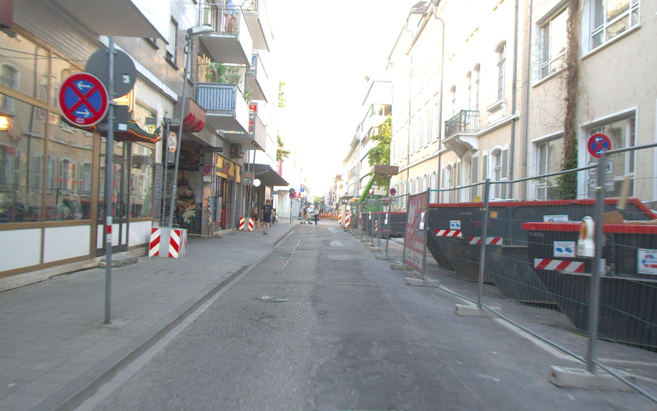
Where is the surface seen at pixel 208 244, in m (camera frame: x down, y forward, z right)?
(1.44, 22.19, -4.68)

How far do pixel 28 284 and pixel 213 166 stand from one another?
15777 mm

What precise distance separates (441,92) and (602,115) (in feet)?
62.7

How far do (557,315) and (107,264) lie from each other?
29.0ft

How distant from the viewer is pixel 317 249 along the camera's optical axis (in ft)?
77.9

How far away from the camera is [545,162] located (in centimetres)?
1943

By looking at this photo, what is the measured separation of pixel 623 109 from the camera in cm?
1370

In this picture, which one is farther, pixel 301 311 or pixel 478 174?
pixel 478 174

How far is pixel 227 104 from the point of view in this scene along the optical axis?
818 inches

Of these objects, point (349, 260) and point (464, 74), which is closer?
point (349, 260)

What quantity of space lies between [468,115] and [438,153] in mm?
5432

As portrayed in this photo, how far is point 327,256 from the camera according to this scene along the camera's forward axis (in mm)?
20045

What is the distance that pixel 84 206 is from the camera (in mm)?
11542

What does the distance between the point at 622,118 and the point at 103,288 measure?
12.3 metres

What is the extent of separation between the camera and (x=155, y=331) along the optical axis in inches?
274

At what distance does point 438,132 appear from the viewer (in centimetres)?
3404

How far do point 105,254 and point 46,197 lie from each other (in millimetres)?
3088

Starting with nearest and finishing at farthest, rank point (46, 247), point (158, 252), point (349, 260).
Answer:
1. point (46, 247)
2. point (158, 252)
3. point (349, 260)

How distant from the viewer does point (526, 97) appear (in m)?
20.1

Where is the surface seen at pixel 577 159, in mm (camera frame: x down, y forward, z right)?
(-1231, 16044, 7017)

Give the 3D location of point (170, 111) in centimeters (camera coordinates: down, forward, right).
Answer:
(-271, 1720, -477)

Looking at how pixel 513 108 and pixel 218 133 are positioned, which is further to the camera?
pixel 218 133

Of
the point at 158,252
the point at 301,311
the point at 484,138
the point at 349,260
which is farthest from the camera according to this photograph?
the point at 484,138
